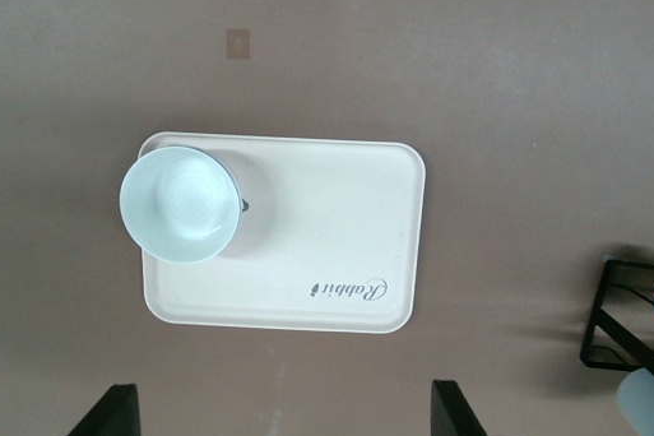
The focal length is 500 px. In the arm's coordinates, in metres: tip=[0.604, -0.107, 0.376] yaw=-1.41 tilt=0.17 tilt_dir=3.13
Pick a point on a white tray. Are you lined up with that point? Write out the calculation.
White tray: pixel (319, 256)
Where the gripper would land: (319, 170)
Gap right in the picture: about -0.002 m
Gap up in the picture: about -0.098 m
Picture right, in the arm's axes = (cos(yaw), sin(yaw)) = (cos(-1.41), sin(-1.41)) = (0.160, -0.987)
Picture up, in the arm's axes = (-sin(yaw), cos(yaw)) = (0.987, 0.160)
Move = gap right * picture right + gap up * picture up = -0.002 * (0.160, -0.987) + (-0.098) * (0.987, 0.160) = (-0.097, -0.014) m
Goal = tip + move = (0.604, -0.107) + (-0.097, -0.014) = (0.507, -0.121) m
Length of the move = sqrt((-0.097)^2 + (-0.014)^2) = 0.098 m
Lined up (within 0.02 m)? 0.098 >= 0.02, so no
